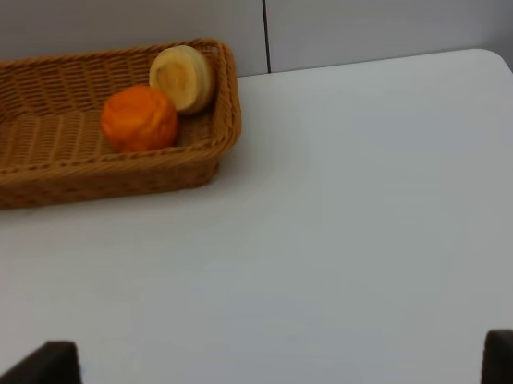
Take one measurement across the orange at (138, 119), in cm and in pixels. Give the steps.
True size ≈ 7.3 cm
Endpoints: (101, 119), (177, 119)
Size in the image = 177 − 101 = 76 px
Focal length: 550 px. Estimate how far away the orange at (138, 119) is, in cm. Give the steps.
Distance = focal length × true size / size in the image = 550 × 7.3 / 76 = 52.8 cm
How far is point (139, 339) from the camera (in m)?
0.432
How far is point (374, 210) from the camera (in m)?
0.510
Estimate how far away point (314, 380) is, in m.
0.395
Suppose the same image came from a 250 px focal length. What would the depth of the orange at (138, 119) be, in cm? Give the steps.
Distance = focal length × true size / size in the image = 250 × 7.3 / 76 = 24.0 cm
